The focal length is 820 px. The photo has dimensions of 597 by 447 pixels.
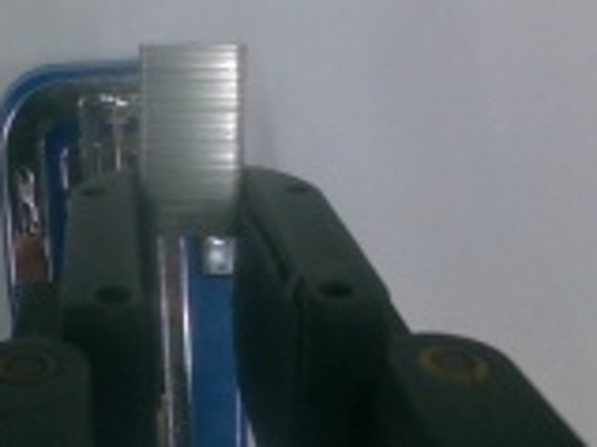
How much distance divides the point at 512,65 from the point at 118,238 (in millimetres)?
150

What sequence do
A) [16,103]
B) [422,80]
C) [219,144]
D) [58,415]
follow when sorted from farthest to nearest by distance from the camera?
[422,80] → [16,103] → [219,144] → [58,415]

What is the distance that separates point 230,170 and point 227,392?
109mm

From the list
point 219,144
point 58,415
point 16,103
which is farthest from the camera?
point 16,103

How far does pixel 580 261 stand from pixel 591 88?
4.2cm

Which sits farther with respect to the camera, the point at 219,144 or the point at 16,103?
the point at 16,103

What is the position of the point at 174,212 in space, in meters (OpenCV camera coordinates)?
(-0.014, -0.001, 0.094)

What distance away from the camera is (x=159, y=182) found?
0.094 metres

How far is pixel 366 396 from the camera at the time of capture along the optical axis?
78 millimetres

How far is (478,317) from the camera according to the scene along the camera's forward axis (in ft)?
0.716

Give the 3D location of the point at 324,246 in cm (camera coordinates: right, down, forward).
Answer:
(0.2, 0.2, 8.6)

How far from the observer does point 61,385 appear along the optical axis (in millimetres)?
64

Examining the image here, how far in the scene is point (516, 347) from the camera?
0.221m

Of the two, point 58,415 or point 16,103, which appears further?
point 16,103

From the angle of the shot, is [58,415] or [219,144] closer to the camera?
[58,415]

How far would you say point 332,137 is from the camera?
8.05 inches

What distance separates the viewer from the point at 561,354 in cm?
22.4

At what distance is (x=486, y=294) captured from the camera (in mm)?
218

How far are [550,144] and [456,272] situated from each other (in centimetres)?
3.8

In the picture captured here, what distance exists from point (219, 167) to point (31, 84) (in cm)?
10.3

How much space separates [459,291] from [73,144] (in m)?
0.103

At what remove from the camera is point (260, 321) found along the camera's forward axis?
87mm

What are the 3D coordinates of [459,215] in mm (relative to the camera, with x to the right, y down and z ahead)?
(38, -2, 214)
